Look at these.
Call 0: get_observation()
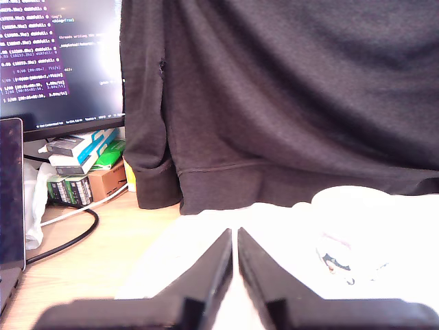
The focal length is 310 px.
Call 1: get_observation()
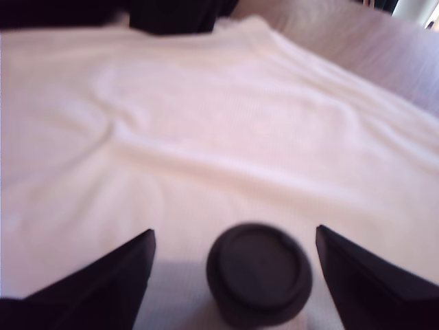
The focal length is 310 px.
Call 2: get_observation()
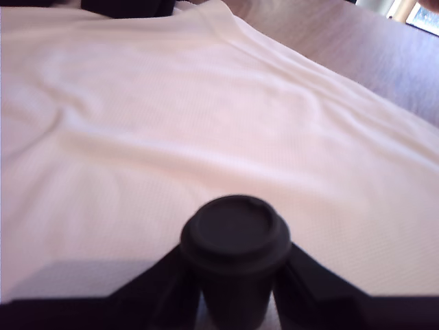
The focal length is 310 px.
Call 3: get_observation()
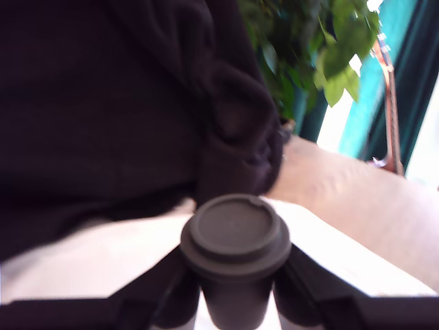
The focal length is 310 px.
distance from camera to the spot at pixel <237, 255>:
0.081 meters
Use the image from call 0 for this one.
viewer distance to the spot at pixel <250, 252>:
0.105 meters
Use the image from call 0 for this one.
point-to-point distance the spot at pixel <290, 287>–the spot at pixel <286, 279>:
0.004 meters
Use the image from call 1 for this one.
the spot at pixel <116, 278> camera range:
0.097 meters
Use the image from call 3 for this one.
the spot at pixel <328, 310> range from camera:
0.067 meters
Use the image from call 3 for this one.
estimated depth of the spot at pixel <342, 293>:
0.077 meters
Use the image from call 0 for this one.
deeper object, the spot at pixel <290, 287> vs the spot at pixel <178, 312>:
the spot at pixel <290, 287>
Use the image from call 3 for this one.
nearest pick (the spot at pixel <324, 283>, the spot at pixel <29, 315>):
the spot at pixel <29, 315>
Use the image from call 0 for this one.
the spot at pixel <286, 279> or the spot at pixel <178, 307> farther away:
the spot at pixel <286, 279>
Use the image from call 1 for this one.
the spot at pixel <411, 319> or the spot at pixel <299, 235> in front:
the spot at pixel <411, 319>
